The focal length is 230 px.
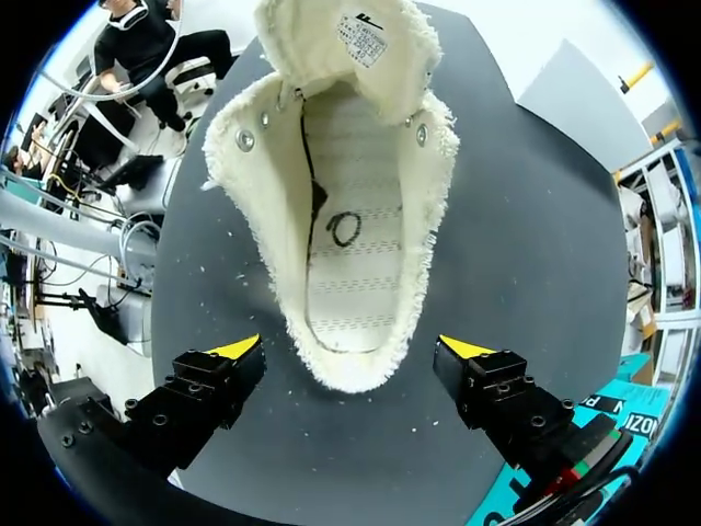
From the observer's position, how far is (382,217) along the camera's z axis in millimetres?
158

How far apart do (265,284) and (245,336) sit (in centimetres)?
4.3

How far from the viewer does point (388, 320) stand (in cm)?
14.7

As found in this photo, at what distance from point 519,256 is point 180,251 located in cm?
30.1

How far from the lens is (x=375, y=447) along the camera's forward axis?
0.143 meters

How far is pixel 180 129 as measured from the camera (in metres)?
0.925

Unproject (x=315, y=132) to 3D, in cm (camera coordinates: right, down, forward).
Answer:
(-2.9, -10.5, 16.7)

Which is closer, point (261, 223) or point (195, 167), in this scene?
point (261, 223)

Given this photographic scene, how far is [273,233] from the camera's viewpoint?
0.103 m

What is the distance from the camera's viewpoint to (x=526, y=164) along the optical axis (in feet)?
0.605

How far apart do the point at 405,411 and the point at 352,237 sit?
13.9 cm

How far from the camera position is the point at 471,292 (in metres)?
0.164

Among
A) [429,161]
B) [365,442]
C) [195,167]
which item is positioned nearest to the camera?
[429,161]

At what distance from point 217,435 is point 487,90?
0.486 m

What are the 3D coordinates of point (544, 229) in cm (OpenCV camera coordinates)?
(19.7, -3.2, 17.5)

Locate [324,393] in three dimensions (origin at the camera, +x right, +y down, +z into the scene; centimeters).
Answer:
(-2.0, 9.8, 14.9)

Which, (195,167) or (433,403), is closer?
(433,403)

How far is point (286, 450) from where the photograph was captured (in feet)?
0.460

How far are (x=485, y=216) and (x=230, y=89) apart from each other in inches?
11.99

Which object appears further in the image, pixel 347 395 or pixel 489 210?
pixel 489 210

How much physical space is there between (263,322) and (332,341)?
5.3cm

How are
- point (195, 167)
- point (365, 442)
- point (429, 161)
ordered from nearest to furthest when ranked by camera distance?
point (429, 161)
point (365, 442)
point (195, 167)

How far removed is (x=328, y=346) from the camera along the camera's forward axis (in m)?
0.142
